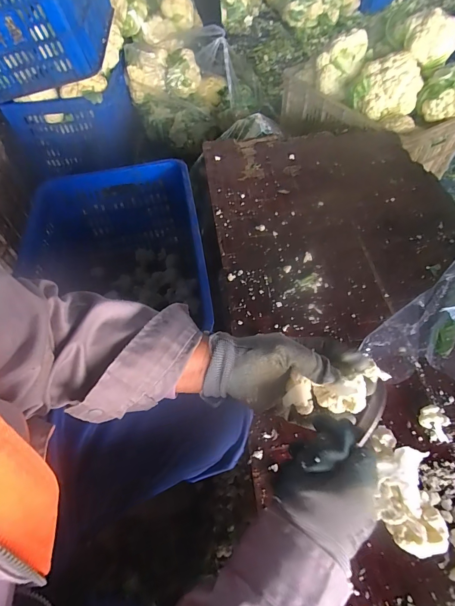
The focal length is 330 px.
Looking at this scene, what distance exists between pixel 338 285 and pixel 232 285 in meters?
0.185

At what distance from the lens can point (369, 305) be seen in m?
0.554

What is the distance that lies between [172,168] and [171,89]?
0.621 metres

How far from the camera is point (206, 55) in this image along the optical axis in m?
1.191

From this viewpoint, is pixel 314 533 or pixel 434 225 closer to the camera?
pixel 314 533

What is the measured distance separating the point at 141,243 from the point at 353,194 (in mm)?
616

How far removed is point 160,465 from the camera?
1.230ft

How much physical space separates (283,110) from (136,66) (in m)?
0.560

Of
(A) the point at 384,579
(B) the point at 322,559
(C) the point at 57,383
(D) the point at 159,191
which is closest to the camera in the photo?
(B) the point at 322,559

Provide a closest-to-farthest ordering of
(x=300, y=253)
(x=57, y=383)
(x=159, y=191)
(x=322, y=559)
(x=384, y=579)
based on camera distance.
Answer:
1. (x=322, y=559)
2. (x=57, y=383)
3. (x=384, y=579)
4. (x=300, y=253)
5. (x=159, y=191)

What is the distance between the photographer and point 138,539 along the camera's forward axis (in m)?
0.637

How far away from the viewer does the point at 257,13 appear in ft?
6.738

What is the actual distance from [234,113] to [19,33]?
2.306ft

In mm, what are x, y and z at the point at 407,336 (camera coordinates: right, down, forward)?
(272, 50, 503)

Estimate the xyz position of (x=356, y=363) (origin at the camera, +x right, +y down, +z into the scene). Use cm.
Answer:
(13.3, 6.3, 34.5)

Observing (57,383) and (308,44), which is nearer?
(57,383)

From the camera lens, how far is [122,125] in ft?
4.009

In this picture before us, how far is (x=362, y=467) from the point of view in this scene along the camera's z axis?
26.1cm

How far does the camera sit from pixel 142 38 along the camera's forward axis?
136.3 centimetres

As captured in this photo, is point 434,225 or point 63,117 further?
point 63,117

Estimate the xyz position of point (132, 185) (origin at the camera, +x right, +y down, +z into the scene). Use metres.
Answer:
(-0.245, -0.305, 0.862)

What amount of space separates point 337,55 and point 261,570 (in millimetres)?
1111

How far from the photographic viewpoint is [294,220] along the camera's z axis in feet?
2.224
